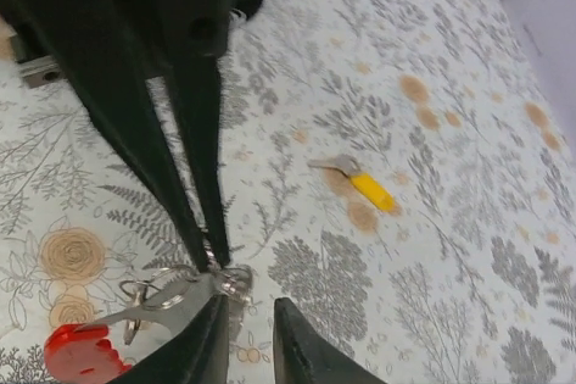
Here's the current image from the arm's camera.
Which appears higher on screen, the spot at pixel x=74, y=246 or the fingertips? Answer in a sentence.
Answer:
In the photo, the spot at pixel x=74, y=246 appears higher than the fingertips.
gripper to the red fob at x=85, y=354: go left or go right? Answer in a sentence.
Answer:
It's left for the red fob at x=85, y=354.
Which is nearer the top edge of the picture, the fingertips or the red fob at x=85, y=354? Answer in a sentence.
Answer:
The fingertips are closer to the top edge than the red fob at x=85, y=354.
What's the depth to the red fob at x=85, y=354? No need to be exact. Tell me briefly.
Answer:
About 20 centimetres from the camera.
